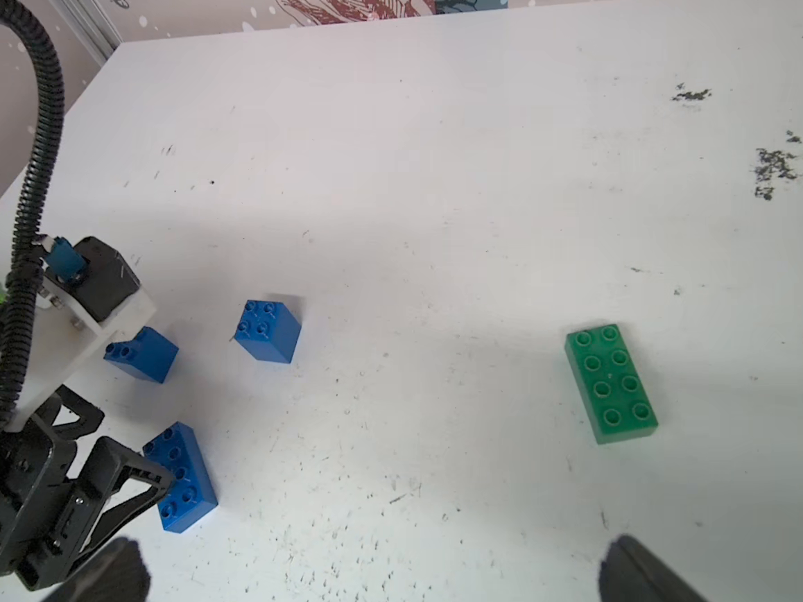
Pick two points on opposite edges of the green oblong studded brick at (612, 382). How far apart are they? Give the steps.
Real size ≈ 3.4 cm
Edge pixels: (580, 394), (637, 374)
Size in the image = √((637 - 580)² + (394 - 374)²) = 60 px
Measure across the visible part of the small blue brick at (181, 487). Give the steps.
Real size ≈ 6.6 cm
Edge pixels: (164, 431), (193, 523)
Size in the image = √((193 - 164)² + (523 - 431)²) = 96 px
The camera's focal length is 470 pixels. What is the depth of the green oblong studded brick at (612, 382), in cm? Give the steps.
Distance = focal length × real size / size in the image = 470 × 3.4 / 60 = 26.6 cm
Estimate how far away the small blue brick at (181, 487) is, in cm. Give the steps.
Distance = focal length × real size / size in the image = 470 × 6.6 / 96 = 32.3 cm
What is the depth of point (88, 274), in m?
0.25
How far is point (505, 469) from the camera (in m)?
0.29
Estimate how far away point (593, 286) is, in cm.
33.8
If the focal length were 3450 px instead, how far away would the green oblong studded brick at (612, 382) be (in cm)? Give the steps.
Distance = focal length × real size / size in the image = 3450 × 3.4 / 60 = 195.5 cm
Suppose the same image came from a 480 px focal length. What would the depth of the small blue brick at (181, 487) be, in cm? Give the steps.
Distance = focal length × real size / size in the image = 480 × 6.6 / 96 = 33.0 cm
